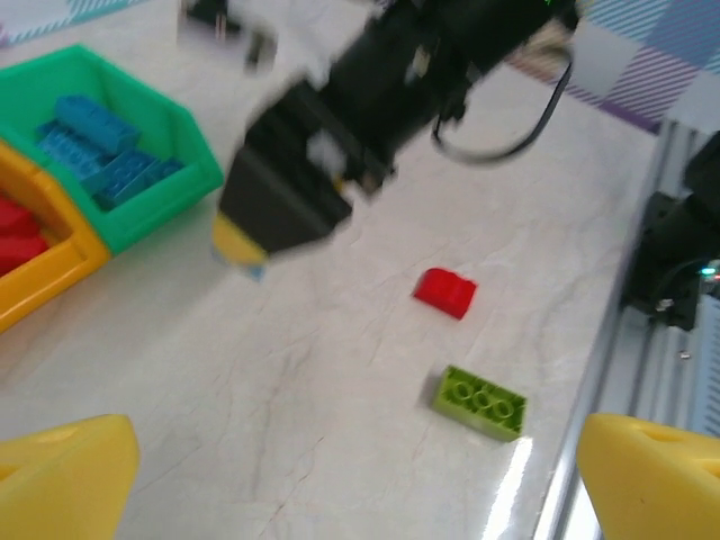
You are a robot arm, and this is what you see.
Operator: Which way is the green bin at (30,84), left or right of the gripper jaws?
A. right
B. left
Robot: B
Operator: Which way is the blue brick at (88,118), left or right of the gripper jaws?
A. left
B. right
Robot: A
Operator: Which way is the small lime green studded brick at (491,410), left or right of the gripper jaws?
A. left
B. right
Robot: B
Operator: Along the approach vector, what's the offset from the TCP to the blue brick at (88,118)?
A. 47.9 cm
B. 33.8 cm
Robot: B
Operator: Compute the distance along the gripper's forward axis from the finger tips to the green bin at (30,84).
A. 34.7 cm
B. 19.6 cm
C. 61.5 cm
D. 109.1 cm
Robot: A
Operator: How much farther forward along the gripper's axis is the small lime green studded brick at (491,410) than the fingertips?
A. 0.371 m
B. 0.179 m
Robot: B
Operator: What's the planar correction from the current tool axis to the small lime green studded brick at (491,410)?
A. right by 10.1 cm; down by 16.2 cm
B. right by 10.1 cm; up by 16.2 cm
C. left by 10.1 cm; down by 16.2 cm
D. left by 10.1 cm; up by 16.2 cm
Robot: A
